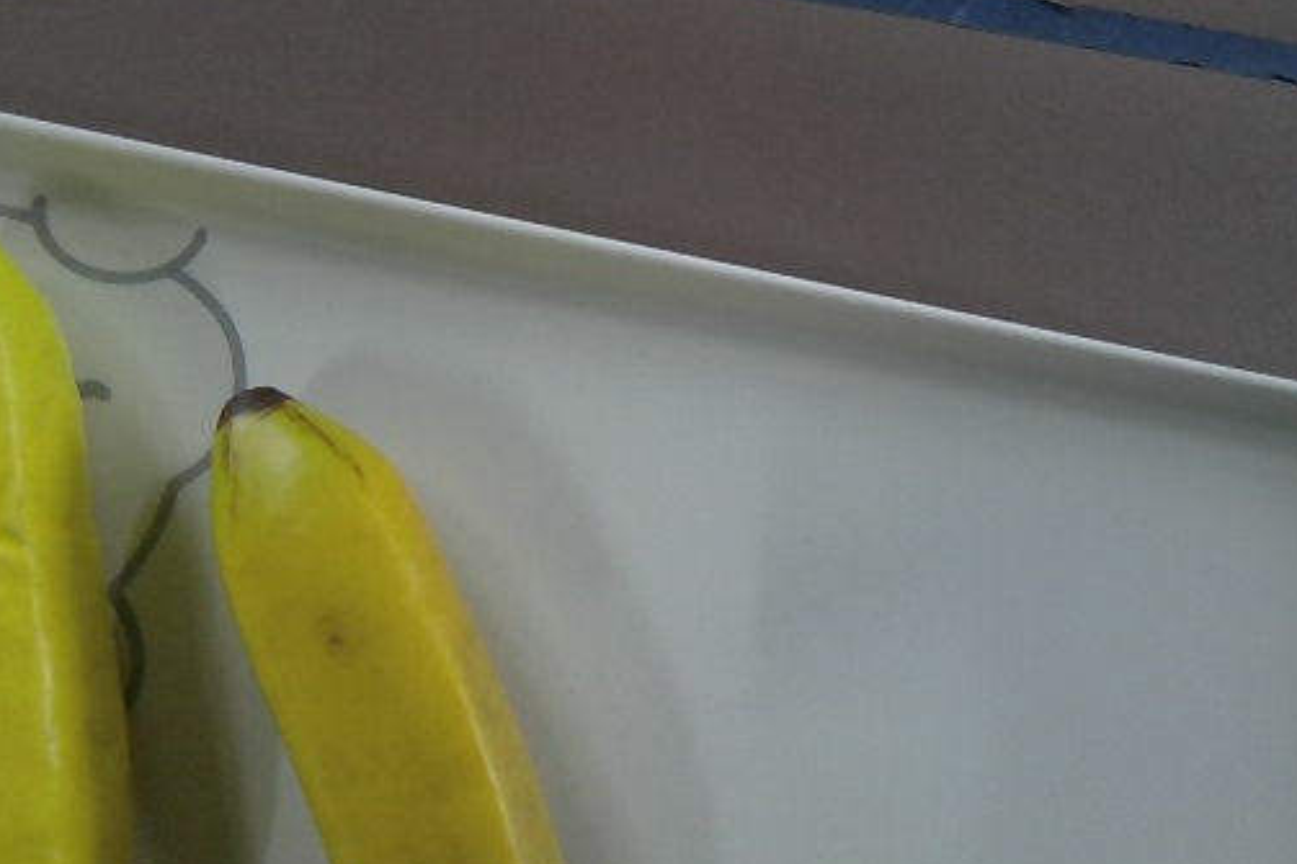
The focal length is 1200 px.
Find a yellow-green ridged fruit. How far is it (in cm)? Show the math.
Position in the image: (388, 700)
Edge pixels: (266, 700), (470, 619)
Span in pixels = √((470 − 266)² + (700 − 619)²) = 219 px
Actual span ≈ 3.3 cm
Distance from the camera = focal length × actual span / span in pixels = 1200 × 3.3 / 219 = 18.1 cm
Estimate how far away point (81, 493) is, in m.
0.203
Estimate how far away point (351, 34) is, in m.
0.239
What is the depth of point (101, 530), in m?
0.215
